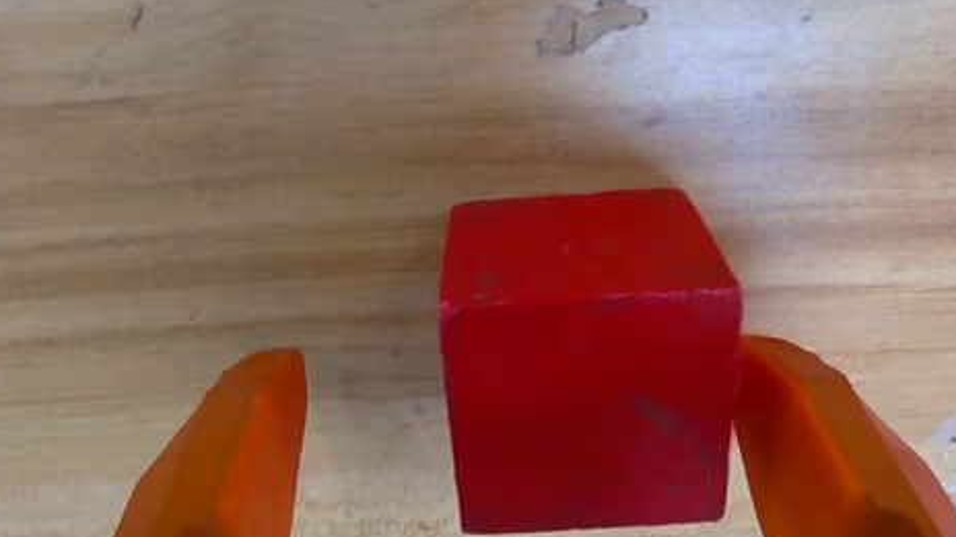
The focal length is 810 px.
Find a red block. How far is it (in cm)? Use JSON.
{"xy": [590, 305], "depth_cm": 10.1}
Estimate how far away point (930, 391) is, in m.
0.157
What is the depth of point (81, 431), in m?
0.166
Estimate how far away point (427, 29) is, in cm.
12.7
